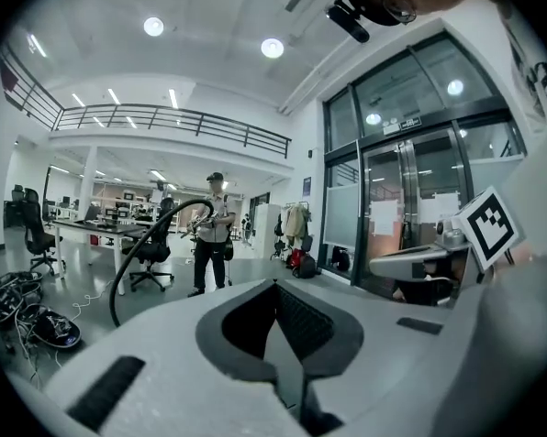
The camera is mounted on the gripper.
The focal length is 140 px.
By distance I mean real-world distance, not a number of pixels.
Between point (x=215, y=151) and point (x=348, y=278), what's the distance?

4.07 meters

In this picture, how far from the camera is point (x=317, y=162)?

3.07 meters

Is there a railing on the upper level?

Yes, a dark railing runs along the upper level.

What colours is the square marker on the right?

Black and white

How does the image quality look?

Wide-angle distortion, slightly soft

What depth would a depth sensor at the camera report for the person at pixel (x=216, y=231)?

1.63 meters

